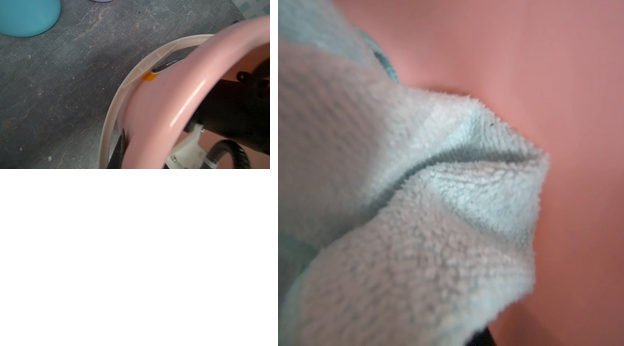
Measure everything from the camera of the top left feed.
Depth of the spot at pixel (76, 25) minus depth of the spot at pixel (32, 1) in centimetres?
Approximately 9.0 centimetres.
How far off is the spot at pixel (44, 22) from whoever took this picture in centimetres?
Approximately 23.8 centimetres.
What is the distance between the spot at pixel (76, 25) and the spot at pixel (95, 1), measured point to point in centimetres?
Approximately 9.6 centimetres.
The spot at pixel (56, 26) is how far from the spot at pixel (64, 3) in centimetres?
Approximately 7.3 centimetres.
